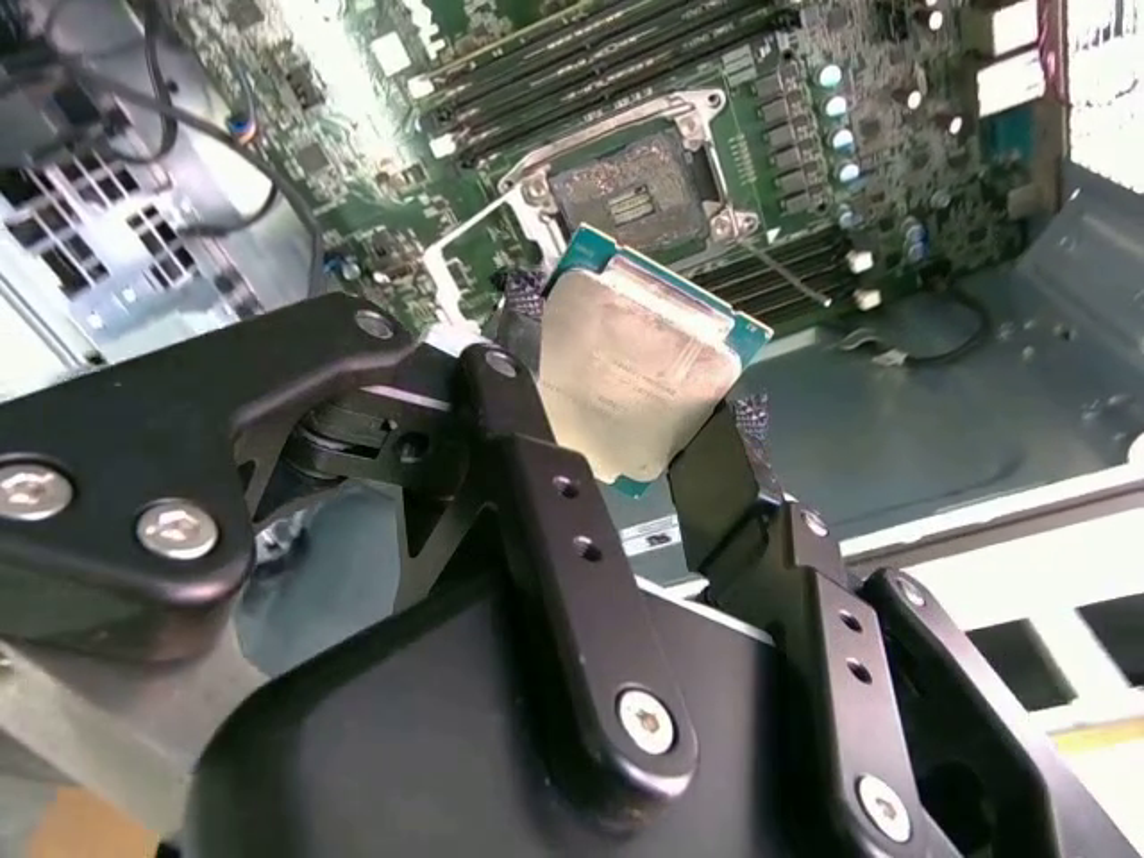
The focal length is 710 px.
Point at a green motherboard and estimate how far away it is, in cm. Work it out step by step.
Pixel: (451, 133)
Endpoints: (279, 166), (1028, 166)
Size in the image = 1028 - 279 = 749 px
Physical size ≈ 32.1 cm
Distance from the camera = focal length · physical size / size in the image = 710 · 32.1 / 749 = 30.4 cm
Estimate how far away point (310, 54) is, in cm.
28.6
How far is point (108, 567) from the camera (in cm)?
5.6
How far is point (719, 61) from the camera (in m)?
0.283
